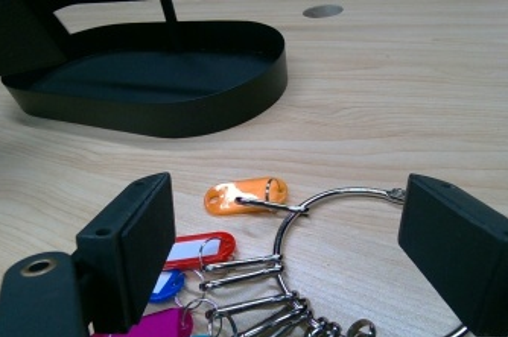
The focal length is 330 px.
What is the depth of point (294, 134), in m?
0.230
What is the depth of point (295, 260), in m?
0.156
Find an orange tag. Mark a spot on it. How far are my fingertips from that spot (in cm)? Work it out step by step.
Where the fingertips would meet: pixel (285, 201), depth ≈ 11.2 cm
Orange tag: pixel (265, 188), depth ≈ 18.1 cm
Ahead = object depth - fingertip depth = 18.1 - 11.2 = 6.9 cm
Right of the fingertips ≈ -0.6 cm
Down from the fingertips ≈ -0.3 cm
Straight-line distance = √(ahead² + right² + down²) = √(6.9² + (-0.6)² + (-0.3)²) = 6.9 cm
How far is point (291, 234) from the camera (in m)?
0.167
